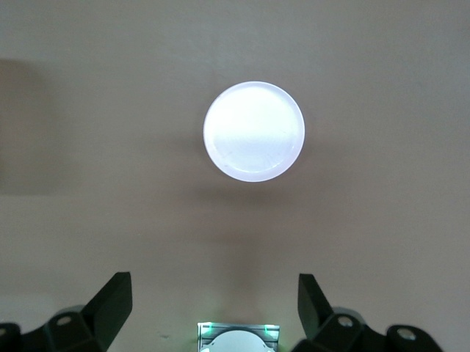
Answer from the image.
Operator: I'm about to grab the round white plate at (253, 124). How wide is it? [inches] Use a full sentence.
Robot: The real-world width of the round white plate at (253, 124) is close to 7.2 in.
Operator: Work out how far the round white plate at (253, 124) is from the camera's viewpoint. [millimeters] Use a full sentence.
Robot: Looking through the camera, the round white plate at (253, 124) is about 522 mm away.
